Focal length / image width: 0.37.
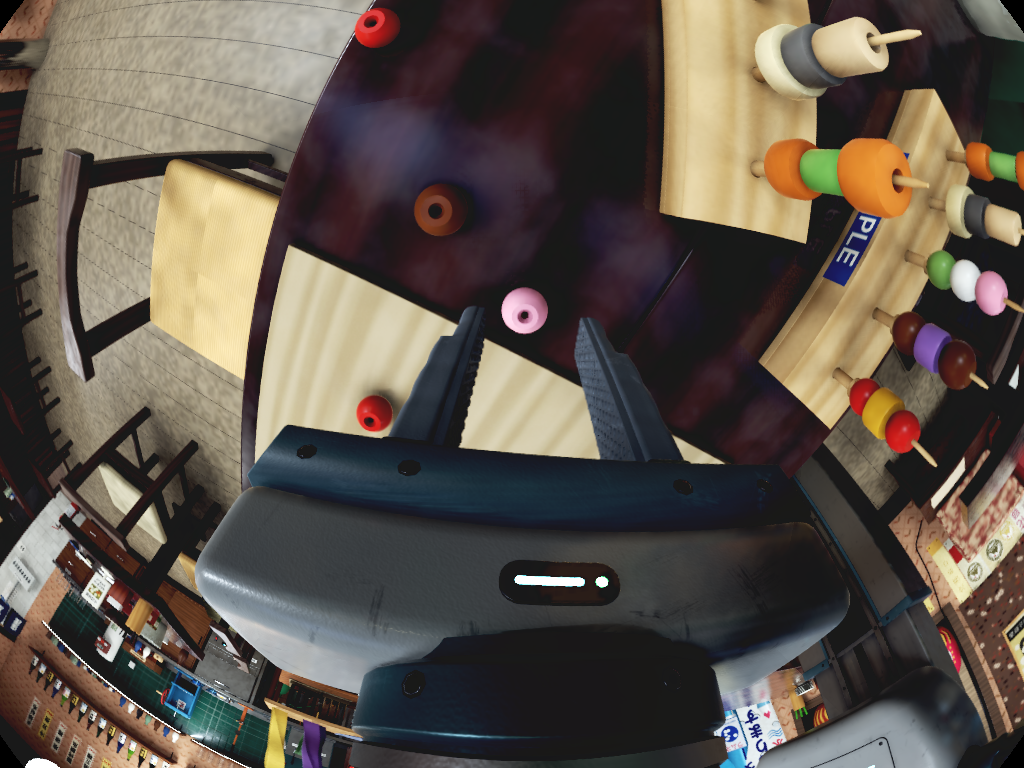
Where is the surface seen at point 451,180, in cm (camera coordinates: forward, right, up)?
(21.7, -3.9, 13.3)

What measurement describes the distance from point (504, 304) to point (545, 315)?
0.028 m

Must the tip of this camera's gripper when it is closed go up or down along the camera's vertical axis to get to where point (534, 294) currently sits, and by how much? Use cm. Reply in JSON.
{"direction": "up", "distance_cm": 2.9}

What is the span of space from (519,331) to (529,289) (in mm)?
28

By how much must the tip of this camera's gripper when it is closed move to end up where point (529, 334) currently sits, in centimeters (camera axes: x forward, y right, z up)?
(6.4, 0.2, 0.7)

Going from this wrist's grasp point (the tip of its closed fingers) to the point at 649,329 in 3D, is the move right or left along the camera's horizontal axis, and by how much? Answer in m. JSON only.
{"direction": "right", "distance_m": 0.092}

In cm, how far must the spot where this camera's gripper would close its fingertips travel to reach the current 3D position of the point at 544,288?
6.1

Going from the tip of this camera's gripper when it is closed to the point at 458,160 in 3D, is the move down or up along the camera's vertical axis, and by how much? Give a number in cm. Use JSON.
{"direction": "up", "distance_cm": 11.5}

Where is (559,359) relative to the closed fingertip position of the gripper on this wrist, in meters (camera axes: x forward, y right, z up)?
(0.073, 0.025, -0.011)

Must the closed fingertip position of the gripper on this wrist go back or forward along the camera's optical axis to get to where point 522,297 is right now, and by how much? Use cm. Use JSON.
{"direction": "forward", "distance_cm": 2.7}

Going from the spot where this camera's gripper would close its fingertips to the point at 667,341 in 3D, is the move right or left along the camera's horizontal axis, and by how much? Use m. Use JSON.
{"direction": "right", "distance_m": 0.108}

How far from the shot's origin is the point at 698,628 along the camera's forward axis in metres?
0.044

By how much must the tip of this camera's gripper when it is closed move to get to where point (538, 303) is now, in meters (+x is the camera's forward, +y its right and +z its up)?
(0.028, 0.006, 0.022)

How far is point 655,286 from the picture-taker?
24.8 cm

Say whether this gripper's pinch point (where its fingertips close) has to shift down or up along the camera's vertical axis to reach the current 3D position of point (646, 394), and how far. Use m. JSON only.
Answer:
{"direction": "down", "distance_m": 0.033}

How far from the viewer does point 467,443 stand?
310 millimetres

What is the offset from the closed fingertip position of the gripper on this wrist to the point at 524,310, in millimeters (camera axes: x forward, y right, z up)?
(30, -3, 18)

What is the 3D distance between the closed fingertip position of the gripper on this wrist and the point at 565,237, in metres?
0.078

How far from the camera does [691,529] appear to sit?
0.066 meters
